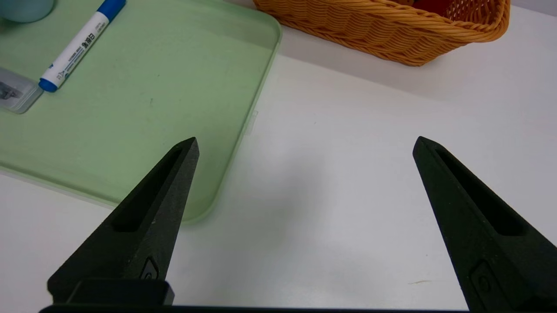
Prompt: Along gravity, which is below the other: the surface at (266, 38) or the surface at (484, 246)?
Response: The surface at (266, 38)

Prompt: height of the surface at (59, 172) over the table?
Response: 0.0 inches

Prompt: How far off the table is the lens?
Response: 10.5 inches

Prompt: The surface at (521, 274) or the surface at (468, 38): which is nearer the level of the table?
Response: The surface at (468, 38)

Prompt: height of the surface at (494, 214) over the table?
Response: 7.6 inches

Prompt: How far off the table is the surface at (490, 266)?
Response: 7.7 inches

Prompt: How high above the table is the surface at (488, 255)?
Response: 7.7 inches

